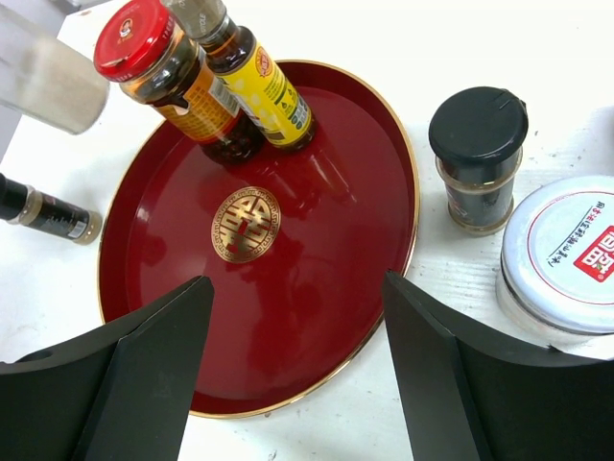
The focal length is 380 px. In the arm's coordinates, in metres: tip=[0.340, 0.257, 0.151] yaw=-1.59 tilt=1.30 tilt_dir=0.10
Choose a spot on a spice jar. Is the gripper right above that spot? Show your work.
Spice jar: at (478, 129)
Going straight down, the gripper lands at: (372, 324)
Gap right in the image: about 0.078 m
Gap up in the image: about 0.065 m
Image right, in the arm's axes = (cos(yaw), sin(yaw)) = (cos(-1.59), sin(-1.59)) = (-0.019, -1.000)
Image up, in the arm's axes = (-sin(yaw), cos(yaw)) = (1.000, -0.019)
Move = gap right * image right + gap up * image up = 0.078 * (-0.019, -1.000) + 0.065 * (1.000, -0.019) = (0.064, -0.079) m
Goal = tip + move = (0.340, 0.257) + (0.064, -0.079) = (0.404, 0.178) m
Distance to move = sqrt(0.064^2 + (-0.079)^2) = 0.102 m
Lined up (within 0.02 m)? 0.102 >= 0.02, so no
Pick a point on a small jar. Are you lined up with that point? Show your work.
Small jar: at (554, 280)
Going straight down, the gripper lands at: (372, 324)
Gap right in the image: about 0.093 m
Gap up in the image: about -0.002 m
Image right, in the arm's axes = (cos(yaw), sin(yaw)) = (cos(-1.59), sin(-1.59)) = (-0.019, -1.000)
Image up, in the arm's axes = (-sin(yaw), cos(yaw)) = (1.000, -0.019)
Move = gap right * image right + gap up * image up = 0.093 * (-0.019, -1.000) + (-0.002) * (1.000, -0.019) = (-0.004, -0.093) m
Goal = tip + move = (0.340, 0.257) + (-0.004, -0.093) = (0.336, 0.164) m
Distance to move = sqrt((-0.004)^2 + (-0.093)^2) = 0.093 m
Lined up (within 0.02 m)? 0.093 >= 0.02, so no
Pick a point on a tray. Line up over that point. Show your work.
Tray: at (327, 211)
Going straight down, the gripper lands at: (372, 324)
Gap right in the image: about -0.033 m
Gap up in the image: about 0.092 m
Image right, in the arm's axes = (cos(yaw), sin(yaw)) = (cos(-1.59), sin(-1.59)) = (-0.019, -1.000)
Image up, in the arm's axes = (-sin(yaw), cos(yaw)) = (1.000, -0.019)
Move = gap right * image right + gap up * image up = -0.033 * (-0.019, -1.000) + 0.092 * (1.000, -0.019) = (0.093, 0.031) m
Goal = tip + move = (0.340, 0.257) + (0.093, 0.031) = (0.433, 0.288) m
Distance to move = sqrt(0.093^2 + 0.031^2) = 0.098 m
Lined up before moving (within 0.02 m)? 0.098 >= 0.02, so no
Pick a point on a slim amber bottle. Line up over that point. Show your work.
Slim amber bottle: at (273, 105)
Going straight down, the gripper lands at: (372, 324)
Gap right in the image: about -0.047 m
Gap up in the image: about 0.154 m
Image right, in the arm's axes = (cos(yaw), sin(yaw)) = (cos(-1.59), sin(-1.59)) = (-0.019, -1.000)
Image up, in the arm's axes = (-sin(yaw), cos(yaw)) = (1.000, -0.019)
Move = gap right * image right + gap up * image up = -0.047 * (-0.019, -1.000) + 0.154 * (1.000, -0.019) = (0.155, 0.044) m
Goal = tip + move = (0.340, 0.257) + (0.155, 0.044) = (0.495, 0.301) m
Distance to move = sqrt(0.155^2 + 0.044^2) = 0.161 m
Lined up before moving (within 0.02 m)? 0.161 >= 0.02, so no
